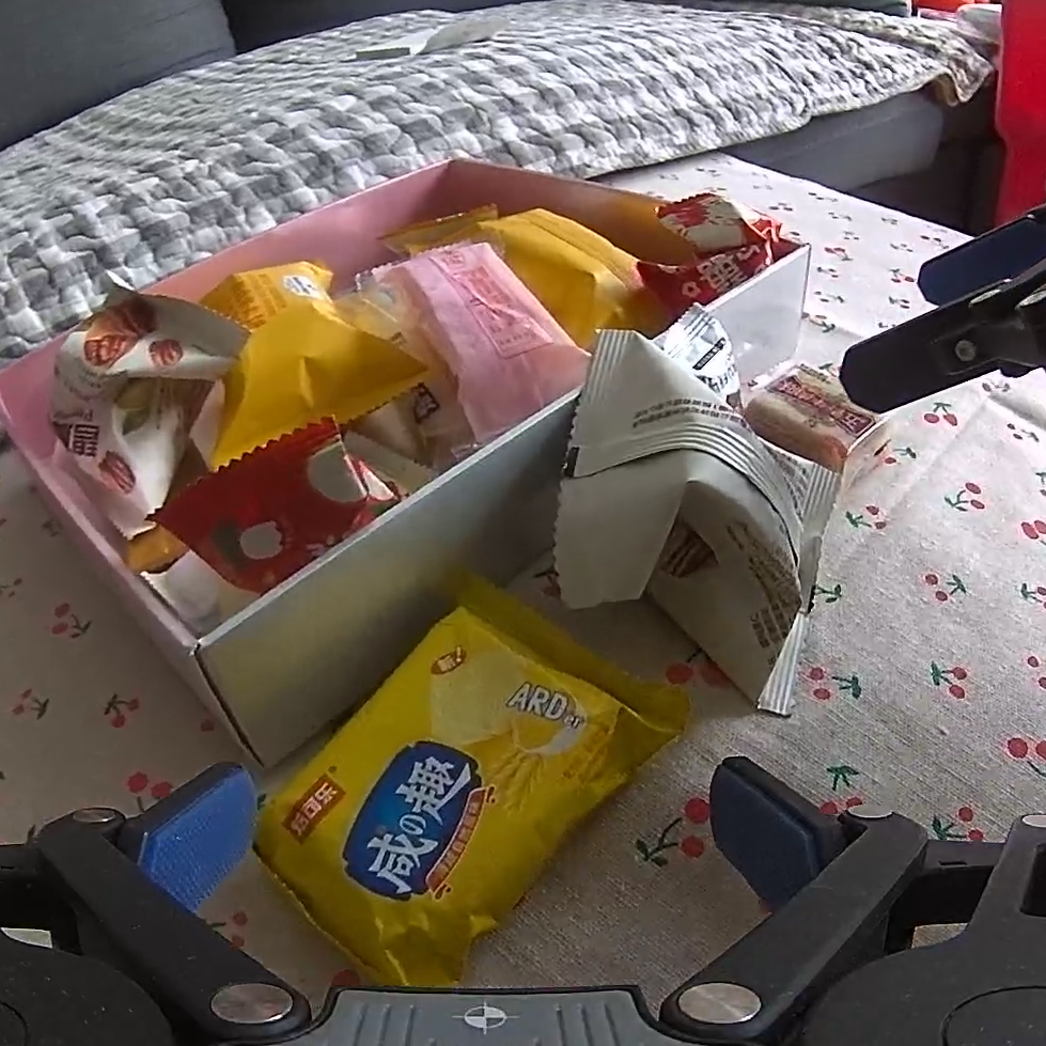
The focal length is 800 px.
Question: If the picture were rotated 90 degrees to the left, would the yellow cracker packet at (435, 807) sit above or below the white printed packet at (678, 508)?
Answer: Below.

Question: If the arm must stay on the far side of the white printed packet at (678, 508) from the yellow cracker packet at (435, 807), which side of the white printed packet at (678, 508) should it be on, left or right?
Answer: Right.

